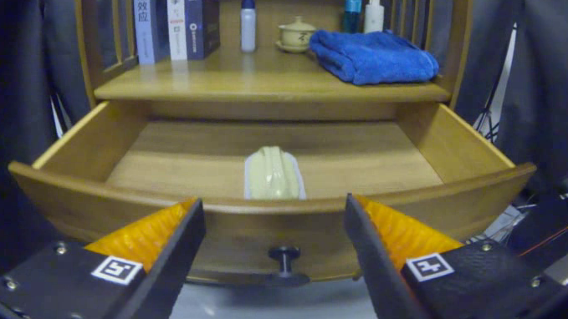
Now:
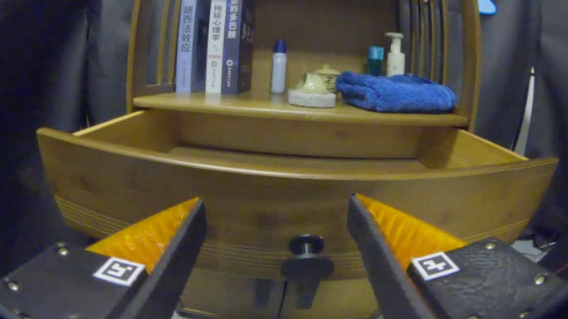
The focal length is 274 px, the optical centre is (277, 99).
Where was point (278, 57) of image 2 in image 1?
[247, 13]
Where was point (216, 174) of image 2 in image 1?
hidden
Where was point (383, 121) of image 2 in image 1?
[360, 97]
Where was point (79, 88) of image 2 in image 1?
[42, 64]
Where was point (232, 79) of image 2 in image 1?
[198, 44]
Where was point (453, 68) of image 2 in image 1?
[438, 16]
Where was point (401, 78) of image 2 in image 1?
[381, 38]
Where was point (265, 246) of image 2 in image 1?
[248, 259]
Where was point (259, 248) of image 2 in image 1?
[243, 260]
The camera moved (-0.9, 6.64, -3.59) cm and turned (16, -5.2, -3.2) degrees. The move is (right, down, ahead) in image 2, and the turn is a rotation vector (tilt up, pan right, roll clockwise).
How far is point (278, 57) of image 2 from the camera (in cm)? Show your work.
In image 1: (247, 13)
Lens distortion: too large to triangulate
Depth ≈ 63.4 cm
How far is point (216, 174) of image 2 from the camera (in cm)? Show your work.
In image 1: hidden, so can't triangulate
Depth ≈ 16.6 cm
